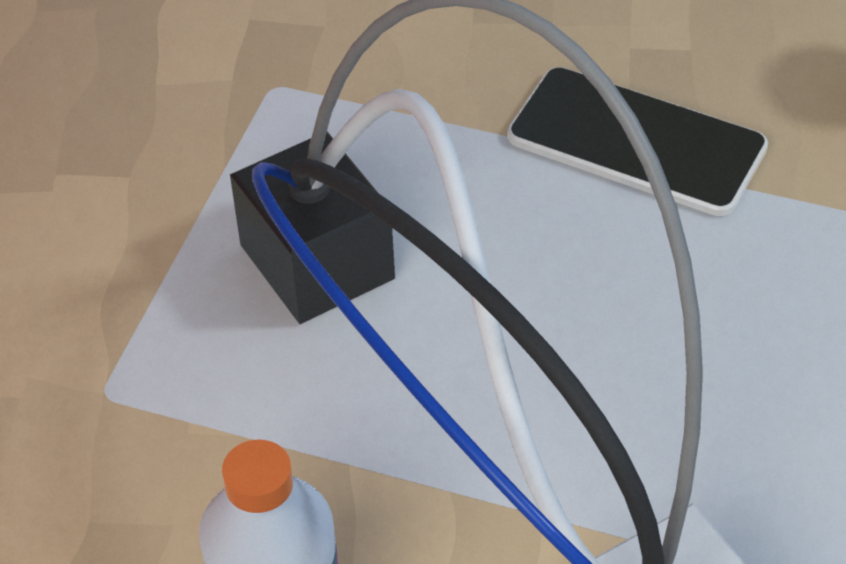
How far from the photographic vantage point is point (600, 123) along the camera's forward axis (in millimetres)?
1187

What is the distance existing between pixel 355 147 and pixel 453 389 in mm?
196

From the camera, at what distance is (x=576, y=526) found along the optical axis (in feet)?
3.312

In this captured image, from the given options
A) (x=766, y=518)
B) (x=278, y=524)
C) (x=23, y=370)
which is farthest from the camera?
(x=23, y=370)

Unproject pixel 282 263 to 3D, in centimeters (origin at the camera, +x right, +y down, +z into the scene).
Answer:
(-7.8, -1.0, 107.6)

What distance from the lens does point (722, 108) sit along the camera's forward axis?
1.204 meters

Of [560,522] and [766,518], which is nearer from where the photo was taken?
[560,522]

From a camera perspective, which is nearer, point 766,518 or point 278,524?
point 278,524

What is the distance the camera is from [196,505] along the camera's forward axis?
102.5cm

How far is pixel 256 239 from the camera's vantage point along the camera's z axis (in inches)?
43.37

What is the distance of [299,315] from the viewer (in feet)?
3.585

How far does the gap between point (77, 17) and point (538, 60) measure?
30.4 cm

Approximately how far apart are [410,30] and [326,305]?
241 mm

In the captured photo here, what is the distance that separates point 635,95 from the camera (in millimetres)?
1202

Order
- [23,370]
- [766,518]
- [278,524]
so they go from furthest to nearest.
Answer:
[23,370], [766,518], [278,524]

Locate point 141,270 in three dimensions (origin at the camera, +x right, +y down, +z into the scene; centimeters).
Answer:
(-16.4, -0.7, 113.2)

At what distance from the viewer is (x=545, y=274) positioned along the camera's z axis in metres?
1.121

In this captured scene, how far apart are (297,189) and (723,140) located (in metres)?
0.272

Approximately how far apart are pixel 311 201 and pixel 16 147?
0.756 ft

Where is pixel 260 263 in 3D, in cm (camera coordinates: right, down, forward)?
(-9.3, -1.1, 111.7)

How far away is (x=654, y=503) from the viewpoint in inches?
40.04

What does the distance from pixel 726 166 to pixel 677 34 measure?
0.127m

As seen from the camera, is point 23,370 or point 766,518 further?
point 23,370
